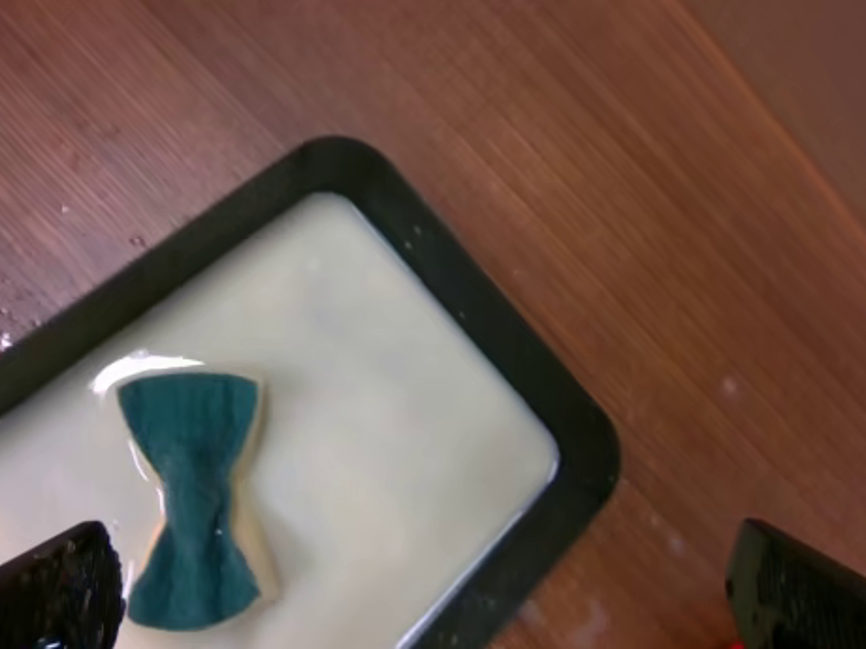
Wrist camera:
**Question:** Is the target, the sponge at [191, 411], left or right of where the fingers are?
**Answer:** Left

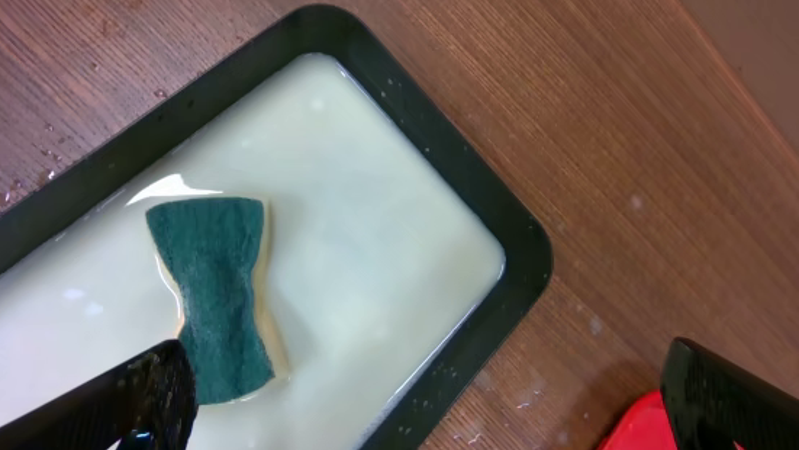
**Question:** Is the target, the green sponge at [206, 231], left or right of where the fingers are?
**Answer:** Left

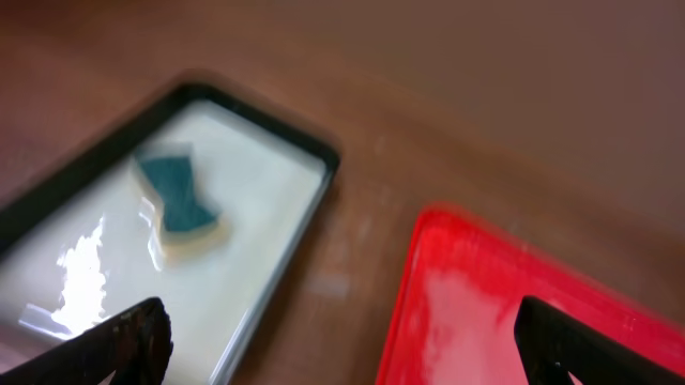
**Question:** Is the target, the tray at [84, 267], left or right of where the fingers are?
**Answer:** Left

